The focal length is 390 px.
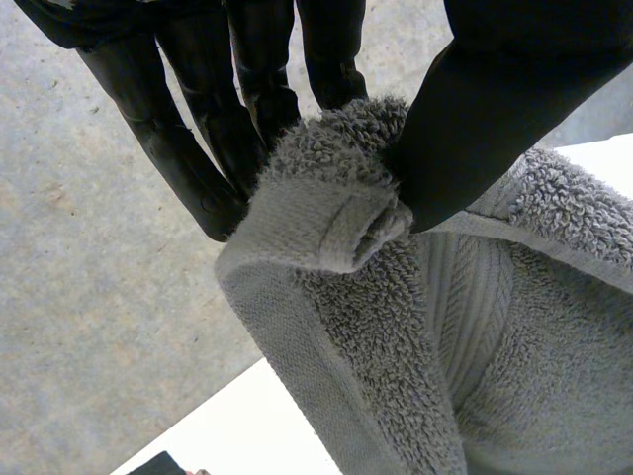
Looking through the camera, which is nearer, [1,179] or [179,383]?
[1,179]

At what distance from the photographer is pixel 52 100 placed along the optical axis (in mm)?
559

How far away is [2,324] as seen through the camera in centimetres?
55.5

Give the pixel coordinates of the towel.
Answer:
(396, 328)

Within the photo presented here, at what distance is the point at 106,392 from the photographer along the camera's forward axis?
2.020ft

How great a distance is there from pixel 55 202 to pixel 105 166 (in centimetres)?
8.7

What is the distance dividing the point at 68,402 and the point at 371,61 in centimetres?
79.0

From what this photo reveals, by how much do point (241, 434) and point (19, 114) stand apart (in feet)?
1.811

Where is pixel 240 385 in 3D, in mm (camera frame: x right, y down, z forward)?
(-132, 249, 665)

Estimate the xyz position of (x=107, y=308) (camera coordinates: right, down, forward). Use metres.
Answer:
(-0.331, 0.106, 0.608)

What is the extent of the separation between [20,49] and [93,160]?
171 millimetres

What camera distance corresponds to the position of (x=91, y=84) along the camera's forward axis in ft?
1.889

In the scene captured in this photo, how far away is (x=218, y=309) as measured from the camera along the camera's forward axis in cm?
67.7

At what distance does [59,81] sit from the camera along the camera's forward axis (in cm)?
55.8

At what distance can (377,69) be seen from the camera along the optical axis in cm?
75.9

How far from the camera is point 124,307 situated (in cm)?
61.7
